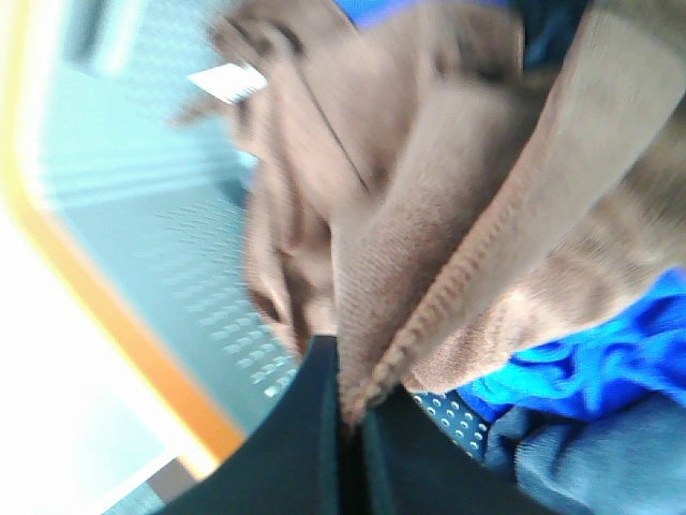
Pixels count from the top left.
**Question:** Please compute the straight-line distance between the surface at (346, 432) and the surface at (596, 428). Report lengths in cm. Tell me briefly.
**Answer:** The distance is about 25 cm.

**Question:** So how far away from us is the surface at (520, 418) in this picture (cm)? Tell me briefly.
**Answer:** Its depth is about 32 cm.

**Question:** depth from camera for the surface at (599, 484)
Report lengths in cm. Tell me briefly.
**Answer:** Around 27 cm.

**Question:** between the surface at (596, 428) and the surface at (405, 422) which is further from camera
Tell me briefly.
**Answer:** That would be the surface at (596, 428).

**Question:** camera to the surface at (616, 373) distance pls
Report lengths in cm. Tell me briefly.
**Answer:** Approximately 27 cm.

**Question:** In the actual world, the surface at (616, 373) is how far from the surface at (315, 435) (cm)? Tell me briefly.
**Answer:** They're about 25 cm apart.

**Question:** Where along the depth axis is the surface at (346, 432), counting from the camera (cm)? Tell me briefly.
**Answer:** 9 cm or so.

